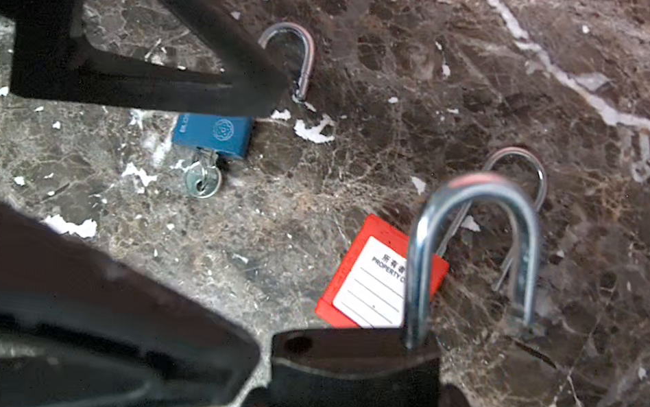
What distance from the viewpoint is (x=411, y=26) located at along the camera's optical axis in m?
0.224

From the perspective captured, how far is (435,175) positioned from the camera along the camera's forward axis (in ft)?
0.693

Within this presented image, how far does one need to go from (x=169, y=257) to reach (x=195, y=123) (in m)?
0.063

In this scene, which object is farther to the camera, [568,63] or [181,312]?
[568,63]

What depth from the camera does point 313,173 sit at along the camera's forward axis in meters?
0.224

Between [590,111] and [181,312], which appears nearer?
[181,312]

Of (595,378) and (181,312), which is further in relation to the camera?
(595,378)

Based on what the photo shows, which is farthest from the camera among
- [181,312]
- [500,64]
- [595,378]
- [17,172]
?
[17,172]

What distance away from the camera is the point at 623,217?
191 millimetres

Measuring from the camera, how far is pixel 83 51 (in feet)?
0.452

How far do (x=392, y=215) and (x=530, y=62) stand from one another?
3.71 inches

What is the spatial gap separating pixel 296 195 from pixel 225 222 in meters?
0.037

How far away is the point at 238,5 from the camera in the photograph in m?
0.247

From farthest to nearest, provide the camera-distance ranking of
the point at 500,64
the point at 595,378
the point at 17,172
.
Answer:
the point at 17,172
the point at 500,64
the point at 595,378

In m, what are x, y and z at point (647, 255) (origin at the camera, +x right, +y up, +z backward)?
(0.134, -0.020, -0.188)

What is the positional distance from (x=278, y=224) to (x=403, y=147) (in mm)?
69

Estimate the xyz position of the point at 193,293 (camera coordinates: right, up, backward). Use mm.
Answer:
(-62, -39, -230)

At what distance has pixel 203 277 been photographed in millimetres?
229

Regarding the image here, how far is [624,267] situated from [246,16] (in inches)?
8.40

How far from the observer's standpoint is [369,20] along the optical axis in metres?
0.229

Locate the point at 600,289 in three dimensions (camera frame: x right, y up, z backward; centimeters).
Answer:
(11.4, -3.2, -19.0)

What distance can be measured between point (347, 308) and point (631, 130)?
0.144m

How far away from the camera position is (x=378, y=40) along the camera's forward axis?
0.227 metres
